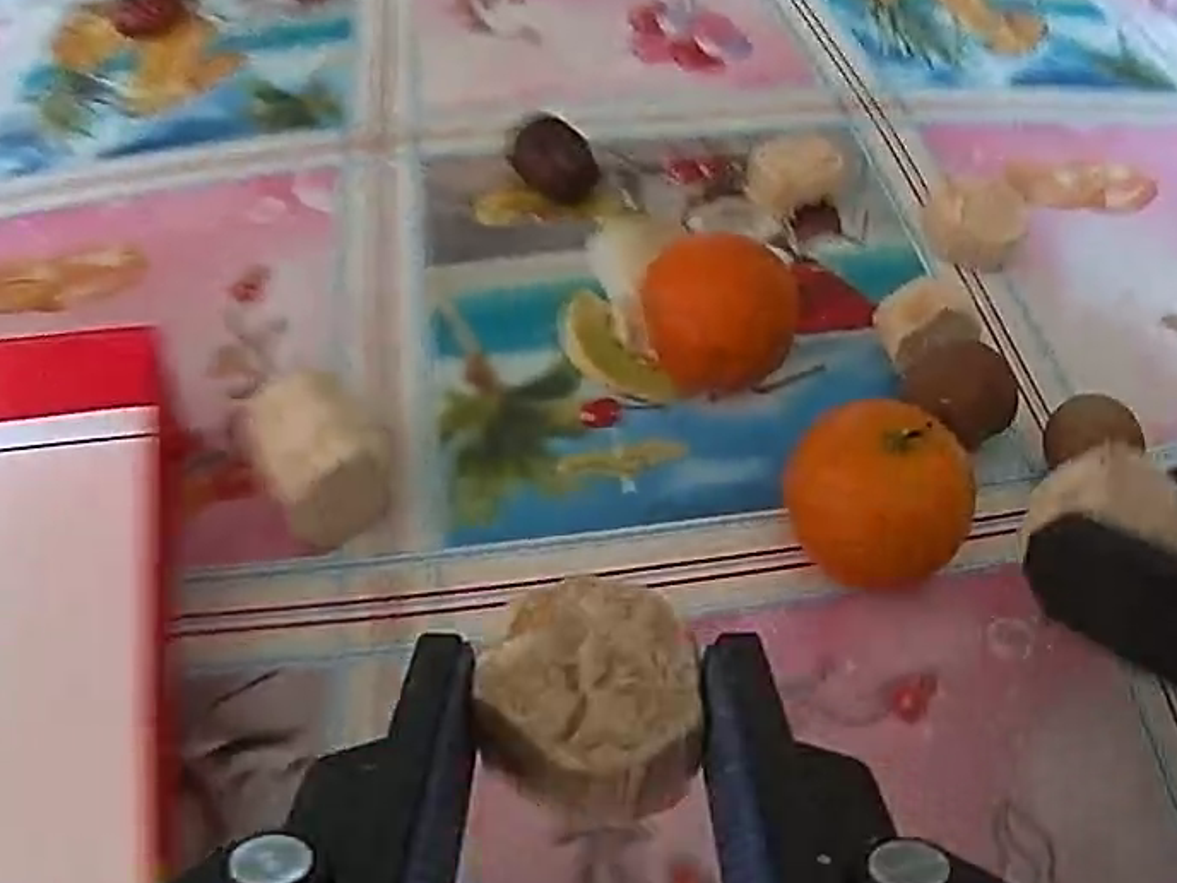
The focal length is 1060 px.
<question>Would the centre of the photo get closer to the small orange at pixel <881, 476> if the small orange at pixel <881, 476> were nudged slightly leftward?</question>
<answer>Yes.</answer>
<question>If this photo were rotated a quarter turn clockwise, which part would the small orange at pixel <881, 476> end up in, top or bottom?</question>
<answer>Bottom.</answer>
